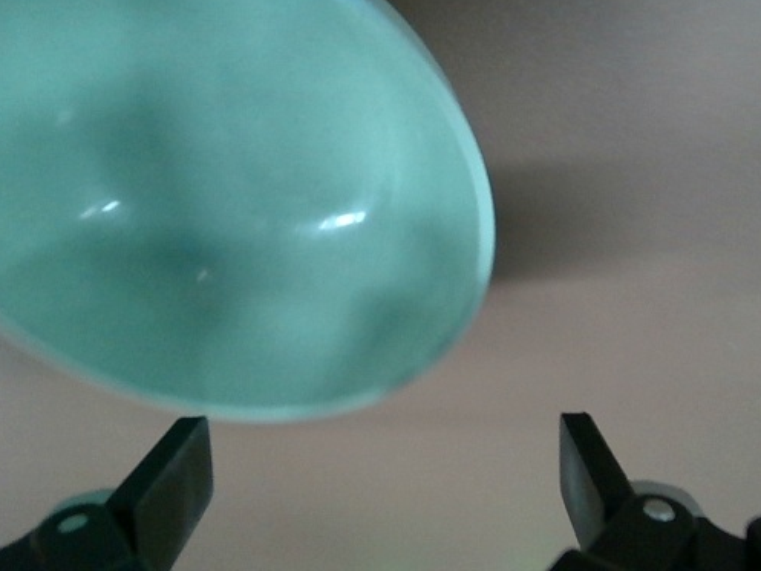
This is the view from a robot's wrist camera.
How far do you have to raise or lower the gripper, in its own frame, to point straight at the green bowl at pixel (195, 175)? up: 0.067 m
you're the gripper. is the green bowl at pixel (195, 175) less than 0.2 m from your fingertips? yes
